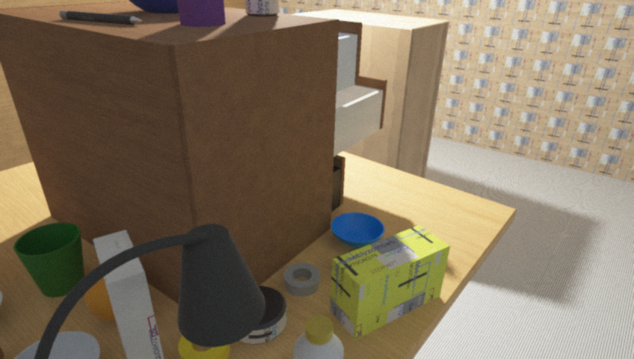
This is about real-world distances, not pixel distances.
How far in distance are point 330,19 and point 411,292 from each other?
42.4cm

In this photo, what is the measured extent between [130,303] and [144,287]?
0.069 feet

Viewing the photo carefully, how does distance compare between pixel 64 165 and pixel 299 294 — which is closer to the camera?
pixel 299 294

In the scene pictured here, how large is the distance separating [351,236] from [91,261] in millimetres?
462

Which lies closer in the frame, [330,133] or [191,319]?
[191,319]

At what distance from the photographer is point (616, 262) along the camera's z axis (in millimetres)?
1955

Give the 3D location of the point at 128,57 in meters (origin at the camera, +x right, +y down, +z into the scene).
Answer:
(-0.213, -0.137, 0.467)

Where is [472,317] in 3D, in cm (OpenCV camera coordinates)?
(61.1, 54.4, 163.4)

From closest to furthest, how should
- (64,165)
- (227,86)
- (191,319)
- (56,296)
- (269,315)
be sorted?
(191,319)
(227,86)
(269,315)
(56,296)
(64,165)

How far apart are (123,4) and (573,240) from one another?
2224 millimetres

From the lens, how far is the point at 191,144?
18.57 inches

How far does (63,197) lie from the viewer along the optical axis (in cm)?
75.3

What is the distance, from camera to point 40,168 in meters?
0.768

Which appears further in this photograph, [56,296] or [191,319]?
[56,296]

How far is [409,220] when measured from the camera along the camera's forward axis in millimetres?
849

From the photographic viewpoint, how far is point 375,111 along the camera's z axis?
879 mm

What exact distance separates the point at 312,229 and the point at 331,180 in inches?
3.83

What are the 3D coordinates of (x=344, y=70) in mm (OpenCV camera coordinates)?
(48, -192, 731)

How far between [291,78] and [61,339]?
45.9cm

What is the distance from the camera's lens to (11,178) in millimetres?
976

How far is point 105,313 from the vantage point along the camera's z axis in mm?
565

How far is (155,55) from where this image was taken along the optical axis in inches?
17.17

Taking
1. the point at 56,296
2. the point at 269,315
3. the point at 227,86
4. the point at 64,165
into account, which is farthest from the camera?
the point at 64,165
